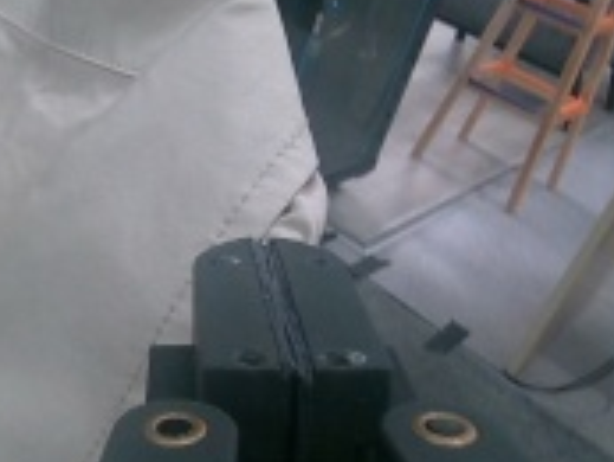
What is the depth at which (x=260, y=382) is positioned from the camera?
7.3 cm

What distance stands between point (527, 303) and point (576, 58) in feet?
2.402

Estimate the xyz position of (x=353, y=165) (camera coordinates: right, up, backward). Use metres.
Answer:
(0.112, 0.169, -2.052)

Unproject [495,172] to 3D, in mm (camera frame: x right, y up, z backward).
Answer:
(573, 180, -2516)

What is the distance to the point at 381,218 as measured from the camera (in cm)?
204.6

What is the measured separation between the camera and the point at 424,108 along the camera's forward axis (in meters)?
2.803

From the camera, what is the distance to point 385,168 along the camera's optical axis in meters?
2.292

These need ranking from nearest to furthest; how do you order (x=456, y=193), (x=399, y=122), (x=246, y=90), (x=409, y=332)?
(x=246, y=90)
(x=409, y=332)
(x=456, y=193)
(x=399, y=122)

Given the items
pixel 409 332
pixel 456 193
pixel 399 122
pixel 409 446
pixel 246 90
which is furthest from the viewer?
pixel 399 122

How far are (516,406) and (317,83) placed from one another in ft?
2.555

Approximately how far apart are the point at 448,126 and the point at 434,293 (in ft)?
3.446

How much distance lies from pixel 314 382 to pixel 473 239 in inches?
81.53

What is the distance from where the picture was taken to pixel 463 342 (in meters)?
1.694

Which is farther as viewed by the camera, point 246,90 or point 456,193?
point 456,193

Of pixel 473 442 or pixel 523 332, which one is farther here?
pixel 523 332

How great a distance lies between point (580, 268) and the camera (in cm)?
155.8

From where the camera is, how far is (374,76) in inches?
75.20

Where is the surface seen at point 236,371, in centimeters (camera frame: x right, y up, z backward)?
(-0.7, -1.3, -7.3)

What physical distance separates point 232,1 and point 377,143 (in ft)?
6.484

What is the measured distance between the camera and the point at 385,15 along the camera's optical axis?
1.795m

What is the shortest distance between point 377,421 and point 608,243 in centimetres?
149.0

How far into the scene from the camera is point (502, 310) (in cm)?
185.2
